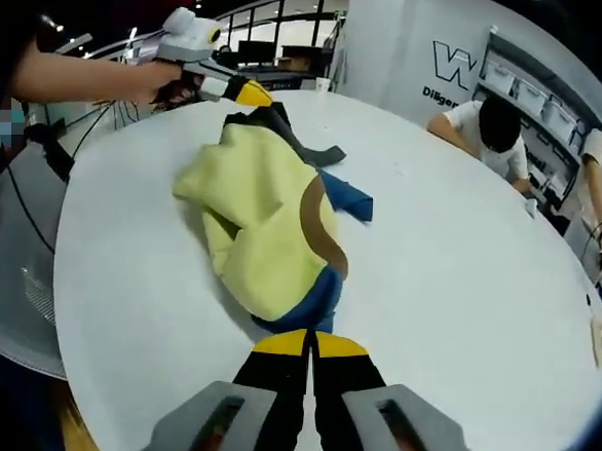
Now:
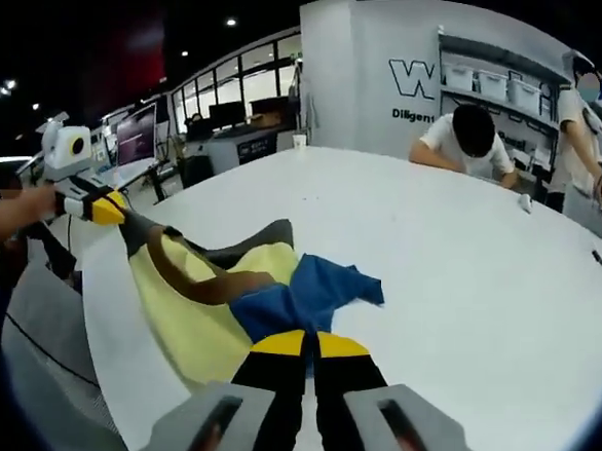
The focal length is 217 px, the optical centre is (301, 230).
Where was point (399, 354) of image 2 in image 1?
hidden
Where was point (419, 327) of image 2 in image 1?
[354, 321]
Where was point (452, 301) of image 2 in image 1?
[398, 312]
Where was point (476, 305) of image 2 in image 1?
[421, 326]
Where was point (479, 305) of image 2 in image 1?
[424, 328]
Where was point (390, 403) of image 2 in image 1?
on the gripper
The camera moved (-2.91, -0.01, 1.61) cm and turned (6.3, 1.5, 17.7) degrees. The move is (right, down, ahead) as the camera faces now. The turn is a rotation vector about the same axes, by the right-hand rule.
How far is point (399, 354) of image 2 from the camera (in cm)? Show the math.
Same point in image 1: hidden, so can't triangulate
Depth ≈ 12.5 cm
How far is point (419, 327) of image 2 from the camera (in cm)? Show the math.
Same point in image 1: (354, 321)
Lens distortion: too large to triangulate
Depth ≈ 13.8 cm
